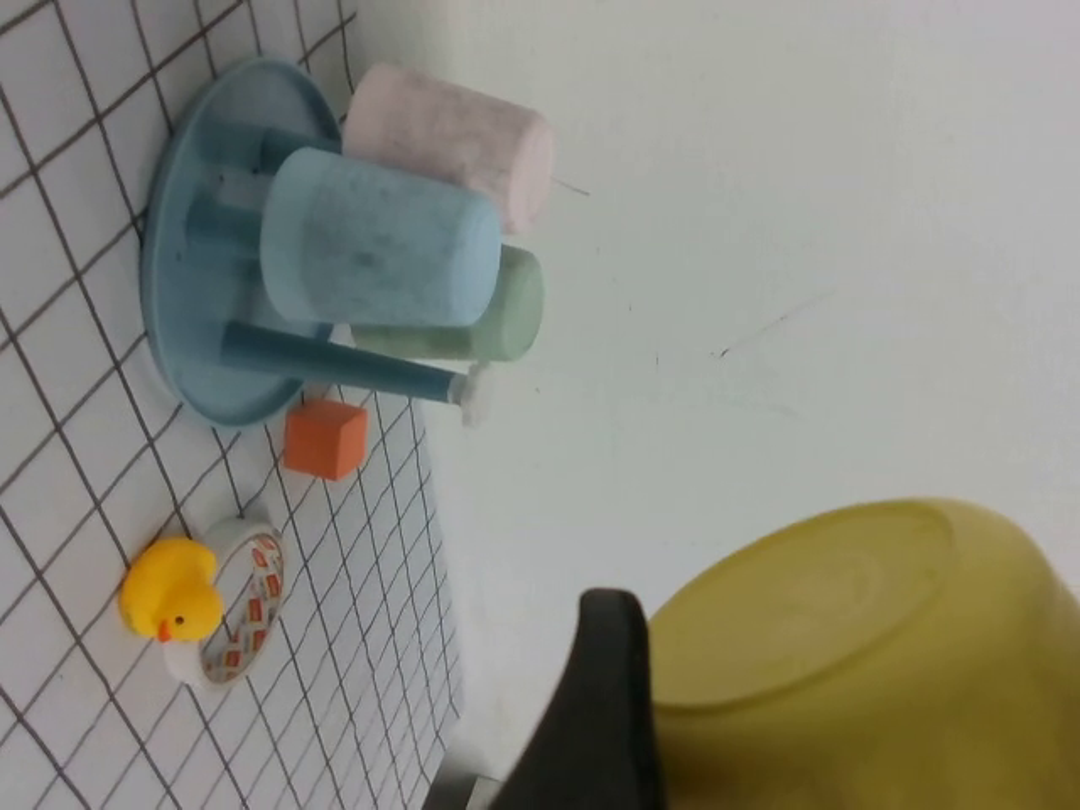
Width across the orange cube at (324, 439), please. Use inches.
1.9 inches
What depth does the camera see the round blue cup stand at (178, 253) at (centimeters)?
43.3 centimeters
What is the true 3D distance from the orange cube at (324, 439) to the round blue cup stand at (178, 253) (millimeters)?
153 millimeters
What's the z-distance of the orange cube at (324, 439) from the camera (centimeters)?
55.9 centimeters
